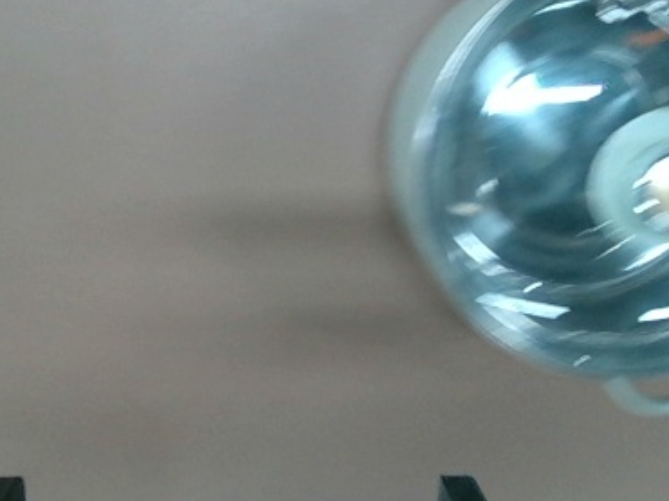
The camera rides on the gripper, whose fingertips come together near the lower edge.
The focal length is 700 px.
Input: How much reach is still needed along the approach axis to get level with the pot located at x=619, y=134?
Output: 19.2 cm
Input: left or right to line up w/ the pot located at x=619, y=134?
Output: right
